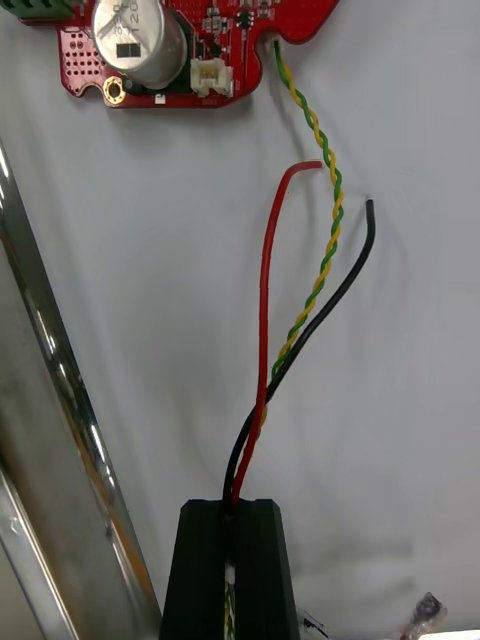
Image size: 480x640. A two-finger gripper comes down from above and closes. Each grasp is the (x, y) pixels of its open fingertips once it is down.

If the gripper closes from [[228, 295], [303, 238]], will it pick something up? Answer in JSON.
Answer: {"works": false, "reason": "slips"}

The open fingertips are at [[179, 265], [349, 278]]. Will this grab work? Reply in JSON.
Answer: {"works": true}

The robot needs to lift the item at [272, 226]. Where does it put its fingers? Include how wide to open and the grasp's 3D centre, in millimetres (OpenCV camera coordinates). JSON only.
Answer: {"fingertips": [[218, 262], [311, 272]], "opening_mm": 26, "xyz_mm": [9, -15, 111]}

